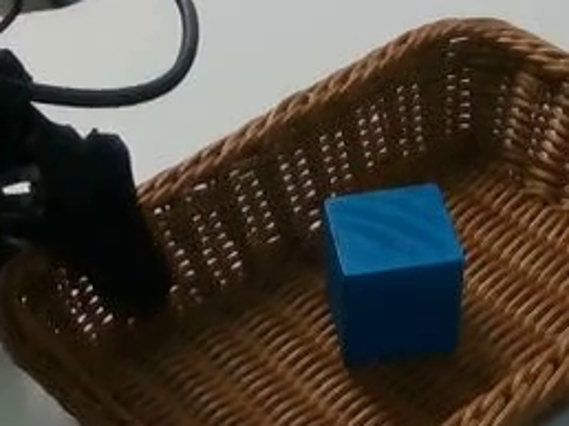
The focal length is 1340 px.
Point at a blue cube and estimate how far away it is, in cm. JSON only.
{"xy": [395, 248], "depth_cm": 54.4}
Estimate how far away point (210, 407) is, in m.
0.566
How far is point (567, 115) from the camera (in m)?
0.623
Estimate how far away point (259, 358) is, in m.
0.585
